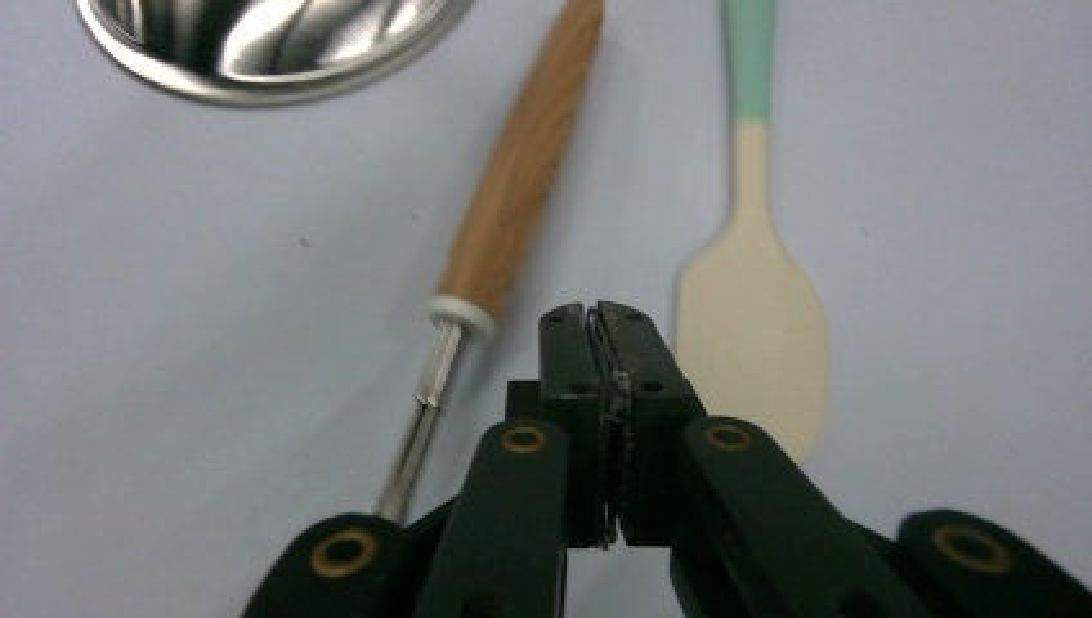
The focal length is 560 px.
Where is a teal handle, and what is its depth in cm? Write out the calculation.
Location: (748, 32)
Edges: (730, 61), (771, 61)
Span in pixels = 771 - 730 = 41 px
Physical span ~ 1.4 cm
Depth = focal length * physical span / span in pixels = 560 * 1.4 / 41 = 19.1 cm
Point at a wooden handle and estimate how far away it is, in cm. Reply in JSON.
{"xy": [503, 217], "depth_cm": 15.2}
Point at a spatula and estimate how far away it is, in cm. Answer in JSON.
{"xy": [753, 323], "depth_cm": 14.9}
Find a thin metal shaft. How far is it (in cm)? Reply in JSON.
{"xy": [449, 341], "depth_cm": 14.8}
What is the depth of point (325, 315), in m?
0.154
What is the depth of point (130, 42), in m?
0.185
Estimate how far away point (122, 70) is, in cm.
18.9
